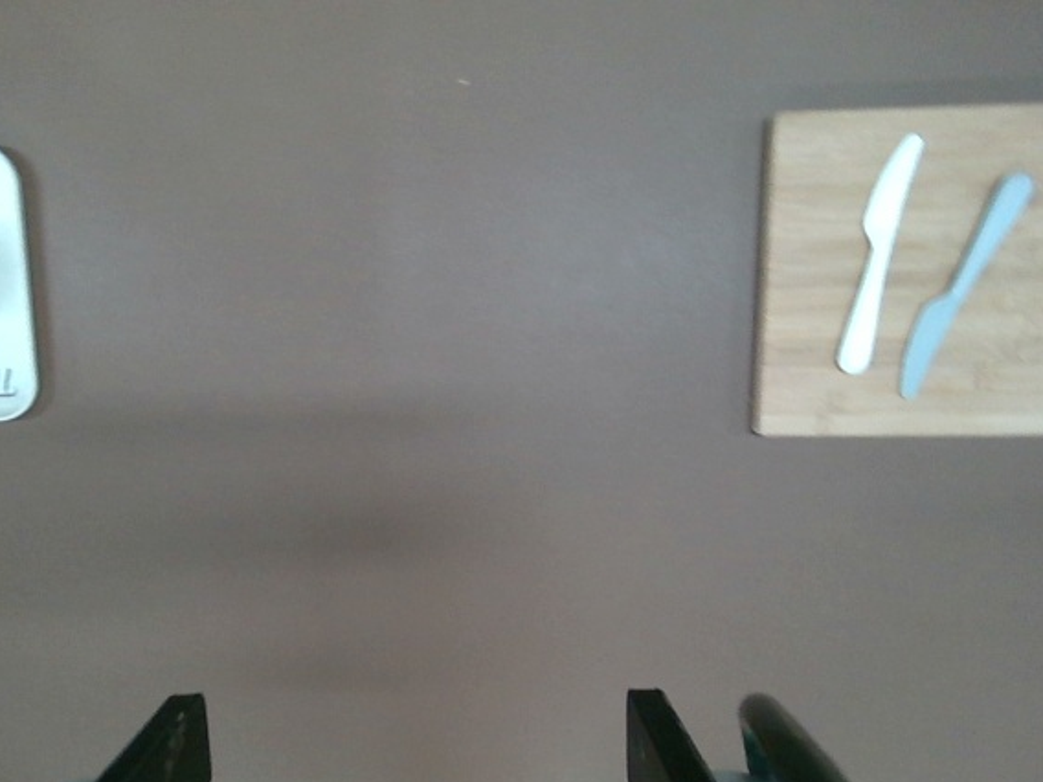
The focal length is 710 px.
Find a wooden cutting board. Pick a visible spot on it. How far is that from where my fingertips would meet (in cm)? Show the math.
Where the fingertips would meet: pixel (416, 702), depth ≈ 16.4 cm
Wooden cutting board: pixel (986, 377), depth ≈ 53.7 cm
Ahead = object depth − fingertip depth = 53.7 − 16.4 = 37.3 cm
Right of the fingertips ≈ 41.0 cm
Down from the fingertips ≈ -11.0 cm
Total distance = √(ahead² + right² + down²) = √(37.3² + 41.0² + (-11.0)²) = 56.5 cm
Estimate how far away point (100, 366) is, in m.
0.580
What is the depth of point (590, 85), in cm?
52.6
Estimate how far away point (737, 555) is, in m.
0.579
